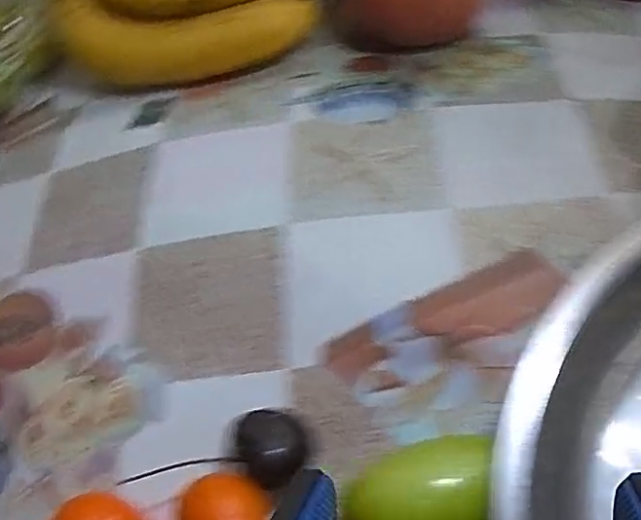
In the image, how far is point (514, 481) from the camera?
14.3 cm

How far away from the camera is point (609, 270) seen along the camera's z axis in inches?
6.78

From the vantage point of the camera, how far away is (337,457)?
18.9 centimetres

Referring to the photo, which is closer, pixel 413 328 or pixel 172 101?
pixel 413 328

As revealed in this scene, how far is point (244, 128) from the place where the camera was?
0.284 meters

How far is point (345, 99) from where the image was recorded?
0.283 m

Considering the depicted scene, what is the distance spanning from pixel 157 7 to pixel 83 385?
7.64 inches

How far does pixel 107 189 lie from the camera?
279 mm

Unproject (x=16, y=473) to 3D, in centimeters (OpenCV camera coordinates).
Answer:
(-12.8, 7.9, 20.9)

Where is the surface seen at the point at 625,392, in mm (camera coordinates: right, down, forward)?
(100, 44, 176)

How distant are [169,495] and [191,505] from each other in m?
0.041

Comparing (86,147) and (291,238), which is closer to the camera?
(291,238)

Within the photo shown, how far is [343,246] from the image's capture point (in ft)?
0.765

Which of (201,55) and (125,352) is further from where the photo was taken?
(201,55)

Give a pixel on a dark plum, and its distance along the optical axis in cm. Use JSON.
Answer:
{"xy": [270, 447], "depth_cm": 17.6}

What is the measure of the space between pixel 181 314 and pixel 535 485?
147 mm

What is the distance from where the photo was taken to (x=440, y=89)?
10.95 inches

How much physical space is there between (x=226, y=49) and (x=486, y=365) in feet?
0.683

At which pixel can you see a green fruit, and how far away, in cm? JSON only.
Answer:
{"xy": [421, 501], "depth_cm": 14.5}
